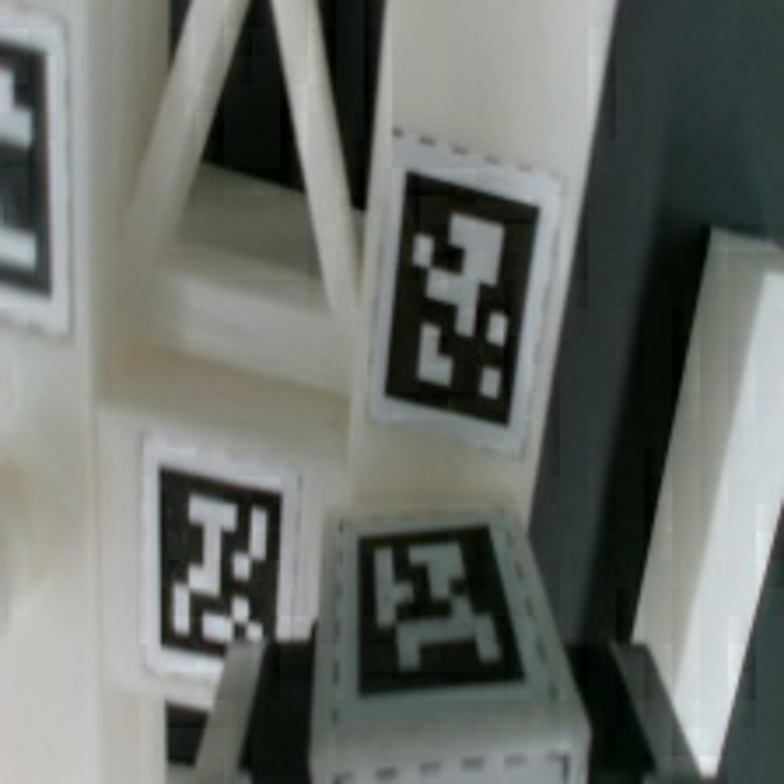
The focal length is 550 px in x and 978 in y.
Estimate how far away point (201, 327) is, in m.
0.101
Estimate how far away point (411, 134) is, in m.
0.082
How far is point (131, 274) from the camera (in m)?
0.100
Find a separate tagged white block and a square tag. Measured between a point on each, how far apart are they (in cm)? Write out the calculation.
Separate tagged white block: at (722, 488), depth ≈ 17.0 cm
Square tag: at (467, 264), depth ≈ 8.6 cm
Difference in the image plane ≈ 9.3 cm
Depth difference = 17.0 − 8.6 = 8.4 cm
Total distance = √(difference in the image plane² + depth difference²) = √(9.3² + 8.4²) = 12.5 cm
